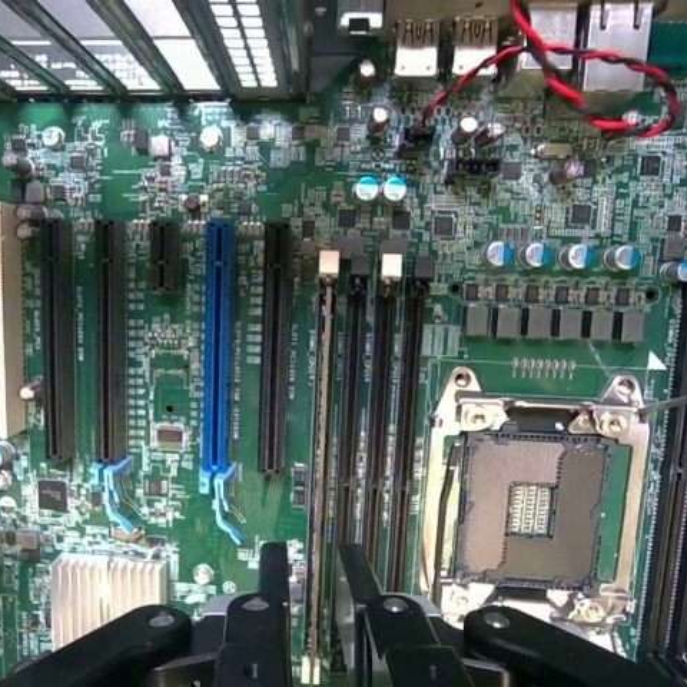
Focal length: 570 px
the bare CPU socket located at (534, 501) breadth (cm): 4.9
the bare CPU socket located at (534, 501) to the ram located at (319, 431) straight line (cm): 8.3
